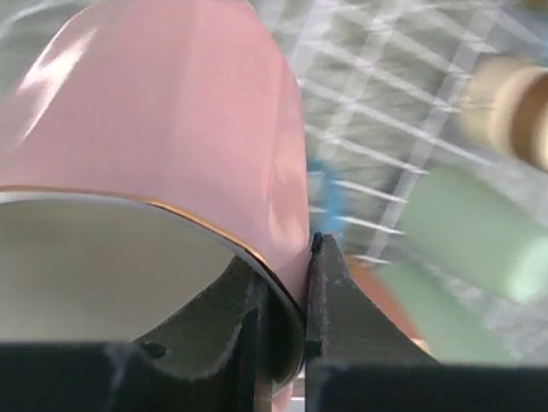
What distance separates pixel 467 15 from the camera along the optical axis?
18.31 inches

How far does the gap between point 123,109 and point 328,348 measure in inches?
2.55

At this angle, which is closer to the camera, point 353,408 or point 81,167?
point 353,408

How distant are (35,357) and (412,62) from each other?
1.503 ft

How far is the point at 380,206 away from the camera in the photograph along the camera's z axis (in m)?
0.509

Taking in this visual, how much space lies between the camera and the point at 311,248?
0.428 ft

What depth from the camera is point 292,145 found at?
0.142 meters

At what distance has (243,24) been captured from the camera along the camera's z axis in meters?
0.157

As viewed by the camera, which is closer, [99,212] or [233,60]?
[233,60]

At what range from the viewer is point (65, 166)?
0.340 feet

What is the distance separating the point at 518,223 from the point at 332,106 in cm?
15.9

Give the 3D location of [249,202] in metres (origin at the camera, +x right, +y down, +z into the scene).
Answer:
(-0.004, -0.001, 0.114)

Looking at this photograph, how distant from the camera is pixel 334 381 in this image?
3.3 centimetres

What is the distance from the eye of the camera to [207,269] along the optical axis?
6.30 inches

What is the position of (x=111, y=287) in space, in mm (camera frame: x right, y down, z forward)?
(-43, 22, 161)

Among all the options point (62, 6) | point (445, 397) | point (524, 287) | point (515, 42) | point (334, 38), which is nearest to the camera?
point (445, 397)

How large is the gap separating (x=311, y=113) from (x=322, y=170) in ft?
0.330

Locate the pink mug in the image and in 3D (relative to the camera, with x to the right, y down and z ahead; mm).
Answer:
(131, 133), at (-26, -14, 112)
